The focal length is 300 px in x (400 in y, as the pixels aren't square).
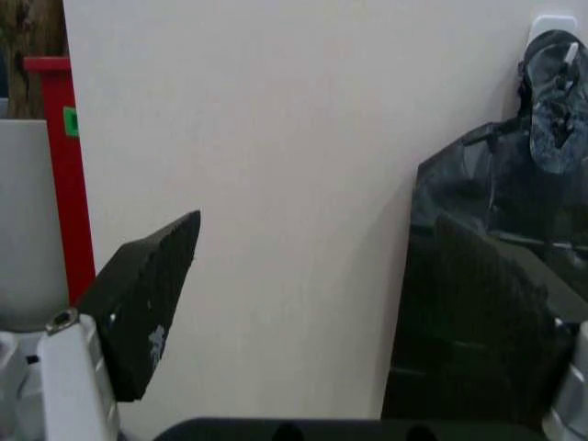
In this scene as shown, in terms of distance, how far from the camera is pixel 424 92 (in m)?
0.39

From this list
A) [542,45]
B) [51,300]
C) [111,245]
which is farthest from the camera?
[51,300]

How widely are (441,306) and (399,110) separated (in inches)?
7.88

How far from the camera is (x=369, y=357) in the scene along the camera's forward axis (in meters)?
0.48

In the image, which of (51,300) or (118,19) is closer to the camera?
(118,19)

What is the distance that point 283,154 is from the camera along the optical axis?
1.373ft

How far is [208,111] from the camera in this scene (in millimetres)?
410

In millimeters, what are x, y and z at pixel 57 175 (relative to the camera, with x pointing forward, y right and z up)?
(578, -458, 70)

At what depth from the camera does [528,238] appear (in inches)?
14.29

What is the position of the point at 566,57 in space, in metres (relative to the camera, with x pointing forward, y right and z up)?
(0.345, 0.316, 0.143)

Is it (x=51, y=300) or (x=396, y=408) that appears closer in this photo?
(x=396, y=408)

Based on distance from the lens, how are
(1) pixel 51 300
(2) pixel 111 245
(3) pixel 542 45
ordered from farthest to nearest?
1. (1) pixel 51 300
2. (2) pixel 111 245
3. (3) pixel 542 45

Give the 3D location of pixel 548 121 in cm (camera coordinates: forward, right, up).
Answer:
(34.0, 29.3, 8.7)

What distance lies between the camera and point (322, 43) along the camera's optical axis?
0.39 m

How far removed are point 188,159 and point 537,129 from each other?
1.438 feet

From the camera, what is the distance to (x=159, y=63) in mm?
399

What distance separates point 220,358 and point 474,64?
0.49 metres

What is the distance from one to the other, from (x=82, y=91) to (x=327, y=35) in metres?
0.34

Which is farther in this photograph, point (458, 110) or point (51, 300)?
point (51, 300)

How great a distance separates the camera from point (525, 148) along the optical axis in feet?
1.14

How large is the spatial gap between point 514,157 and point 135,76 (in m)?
0.49

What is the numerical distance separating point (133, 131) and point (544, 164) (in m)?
0.52

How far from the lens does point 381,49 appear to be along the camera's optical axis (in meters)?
0.38
